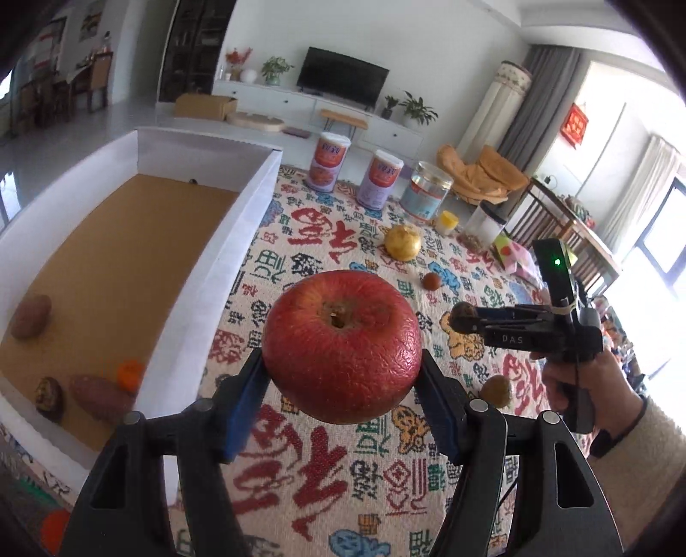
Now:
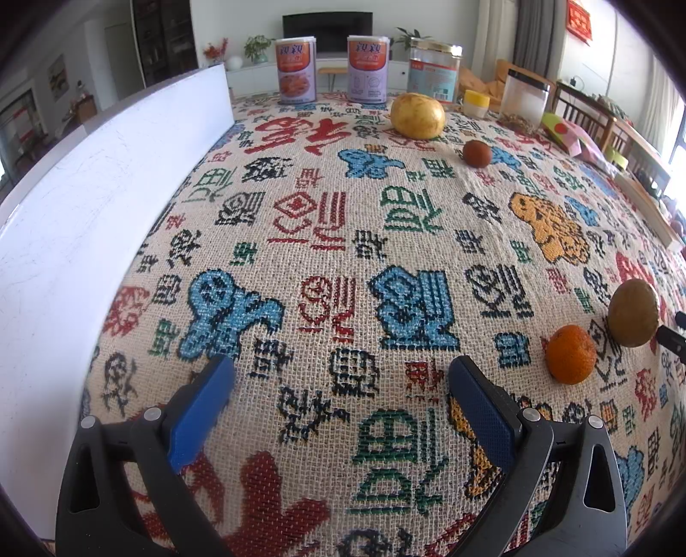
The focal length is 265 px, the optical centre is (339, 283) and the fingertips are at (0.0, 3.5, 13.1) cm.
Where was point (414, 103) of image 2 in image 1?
[404, 239]
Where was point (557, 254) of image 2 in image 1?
[459, 354]
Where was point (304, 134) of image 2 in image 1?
[327, 237]
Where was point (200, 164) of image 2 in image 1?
[255, 239]
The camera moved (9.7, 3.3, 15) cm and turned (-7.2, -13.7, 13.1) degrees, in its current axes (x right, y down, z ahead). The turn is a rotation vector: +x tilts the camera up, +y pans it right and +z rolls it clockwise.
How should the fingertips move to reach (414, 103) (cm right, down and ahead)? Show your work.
Match in image 1: (404, 239)
Lens distortion: too large to triangulate
Depth by eye ≈ 22.1 cm
Right of the camera ≈ 7.8 cm
Down from the camera ≈ -18.8 cm
From the fingertips = (right, down, depth) − fingertips = (7.8, -18.8, 22.1) − (0.0, 3.5, 13.1) = (7.8, -22.3, 9.0) cm
Would closing now pinch that exact spot? no
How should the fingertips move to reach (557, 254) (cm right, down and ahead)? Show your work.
Match in image 1: (459, 354)
Lens distortion: too large to triangulate
Depth by eye ≈ 15.4 cm
Right of the camera ≈ 17.0 cm
Down from the camera ≈ -2.3 cm
From the fingertips = (right, down, depth) − fingertips = (17.0, -2.3, 15.4) − (0.0, 3.5, 13.1) = (17.0, -5.8, 2.3) cm
Would closing now pinch that exact spot? no
